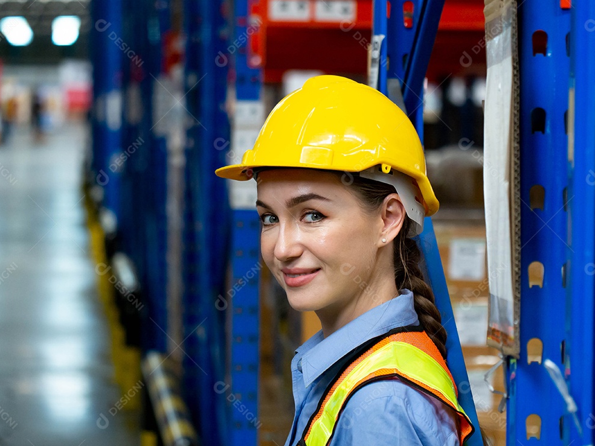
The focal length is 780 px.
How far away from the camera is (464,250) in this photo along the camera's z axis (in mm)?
3780

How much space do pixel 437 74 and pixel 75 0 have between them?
106ft

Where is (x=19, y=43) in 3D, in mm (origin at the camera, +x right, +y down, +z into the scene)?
(-17275, -11192, 48774)

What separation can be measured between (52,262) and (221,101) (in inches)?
380

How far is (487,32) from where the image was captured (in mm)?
1536

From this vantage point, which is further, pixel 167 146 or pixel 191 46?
pixel 167 146

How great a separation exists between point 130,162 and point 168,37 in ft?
9.17

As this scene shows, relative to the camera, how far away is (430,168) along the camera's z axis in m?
4.90

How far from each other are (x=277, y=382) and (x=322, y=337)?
4.51 metres

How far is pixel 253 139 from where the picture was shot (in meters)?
3.51

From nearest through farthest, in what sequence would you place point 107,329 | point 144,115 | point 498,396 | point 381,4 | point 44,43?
point 381,4 < point 498,396 < point 144,115 < point 107,329 < point 44,43

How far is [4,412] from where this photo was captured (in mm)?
6536

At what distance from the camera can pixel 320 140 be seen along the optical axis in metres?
1.60

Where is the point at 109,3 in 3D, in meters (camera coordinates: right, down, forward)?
(-2.62, -3.05, 10.92)

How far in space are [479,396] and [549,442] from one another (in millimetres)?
2320

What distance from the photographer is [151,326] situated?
21.6 ft

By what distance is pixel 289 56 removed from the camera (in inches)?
166

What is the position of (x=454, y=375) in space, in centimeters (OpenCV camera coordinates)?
(35, 34, 175)

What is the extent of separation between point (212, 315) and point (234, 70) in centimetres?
134

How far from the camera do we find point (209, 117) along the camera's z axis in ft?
13.7

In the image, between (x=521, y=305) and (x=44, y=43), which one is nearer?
(x=521, y=305)

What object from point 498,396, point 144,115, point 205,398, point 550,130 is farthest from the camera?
point 144,115

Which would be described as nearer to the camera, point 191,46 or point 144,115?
point 191,46
